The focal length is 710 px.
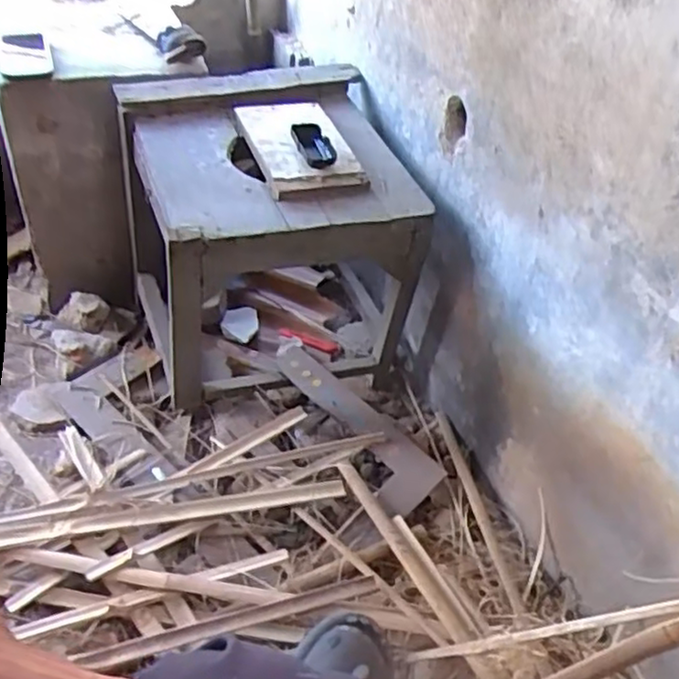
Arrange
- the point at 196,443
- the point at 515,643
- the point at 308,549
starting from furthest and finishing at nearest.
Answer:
the point at 196,443
the point at 308,549
the point at 515,643

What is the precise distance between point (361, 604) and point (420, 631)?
93 mm

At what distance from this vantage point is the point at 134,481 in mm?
1164

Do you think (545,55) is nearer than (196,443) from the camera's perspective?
Yes

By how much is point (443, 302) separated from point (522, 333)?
0.705 feet

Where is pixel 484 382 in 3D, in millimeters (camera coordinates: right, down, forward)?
(254, 76, 1247)

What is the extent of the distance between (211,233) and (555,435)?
1.966 feet

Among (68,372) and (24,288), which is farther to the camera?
(24,288)

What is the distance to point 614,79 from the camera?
83.4cm

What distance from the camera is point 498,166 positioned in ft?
3.465

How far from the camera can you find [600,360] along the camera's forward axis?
0.953 metres

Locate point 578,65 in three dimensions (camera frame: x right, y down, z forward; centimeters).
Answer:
(29.3, -33.5, 87.2)

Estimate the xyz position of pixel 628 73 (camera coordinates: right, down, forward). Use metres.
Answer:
(0.330, -0.304, 0.815)

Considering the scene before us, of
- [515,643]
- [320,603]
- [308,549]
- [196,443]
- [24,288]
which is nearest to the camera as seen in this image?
[515,643]

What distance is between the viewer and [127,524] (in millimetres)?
1077

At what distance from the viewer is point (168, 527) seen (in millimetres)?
1097

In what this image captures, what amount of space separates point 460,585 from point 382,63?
3.011 feet

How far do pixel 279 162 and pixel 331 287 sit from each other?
43.2 cm

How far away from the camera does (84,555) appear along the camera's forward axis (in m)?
1.037

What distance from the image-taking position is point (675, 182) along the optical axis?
2.548ft

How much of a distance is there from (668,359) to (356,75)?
0.807 metres

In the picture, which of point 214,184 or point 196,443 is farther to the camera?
point 196,443

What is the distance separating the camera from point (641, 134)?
2.608 feet
